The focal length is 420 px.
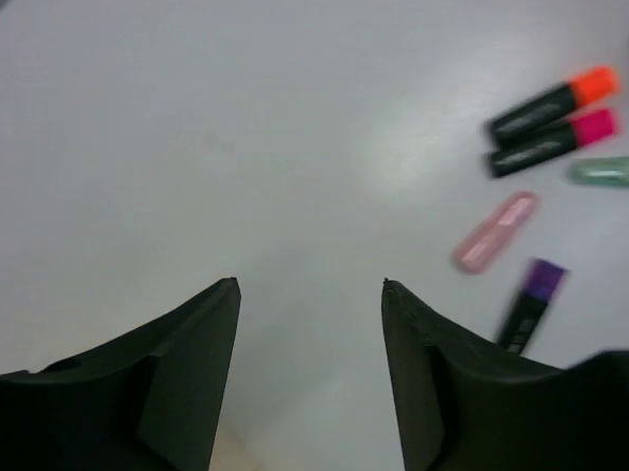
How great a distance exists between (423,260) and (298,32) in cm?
22.9

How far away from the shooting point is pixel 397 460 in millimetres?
383

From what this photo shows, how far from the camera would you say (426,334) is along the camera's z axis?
91 mm

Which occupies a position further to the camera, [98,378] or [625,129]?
[625,129]

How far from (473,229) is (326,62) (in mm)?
196

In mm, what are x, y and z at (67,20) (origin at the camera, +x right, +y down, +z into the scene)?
(-223, -194, 381)

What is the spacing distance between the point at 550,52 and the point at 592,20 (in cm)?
4.3

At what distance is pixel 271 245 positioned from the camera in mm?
381

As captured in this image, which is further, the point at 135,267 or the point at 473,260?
the point at 135,267

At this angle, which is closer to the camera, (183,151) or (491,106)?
(491,106)

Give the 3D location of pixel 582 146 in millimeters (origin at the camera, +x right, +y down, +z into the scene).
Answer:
(228, -75, 347)

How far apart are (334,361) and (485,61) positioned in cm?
29.7

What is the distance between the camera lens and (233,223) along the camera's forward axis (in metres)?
0.382

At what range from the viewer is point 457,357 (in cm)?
7.8

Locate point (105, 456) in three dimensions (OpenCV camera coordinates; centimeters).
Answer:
(-3.3, 3.5, 6.6)

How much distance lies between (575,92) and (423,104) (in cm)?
12.4

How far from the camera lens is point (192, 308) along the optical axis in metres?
0.115

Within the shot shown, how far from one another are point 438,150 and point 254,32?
0.192 m

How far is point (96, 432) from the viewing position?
2.40 inches

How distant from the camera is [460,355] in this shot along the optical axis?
0.261 ft

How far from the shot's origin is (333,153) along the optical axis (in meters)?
0.371
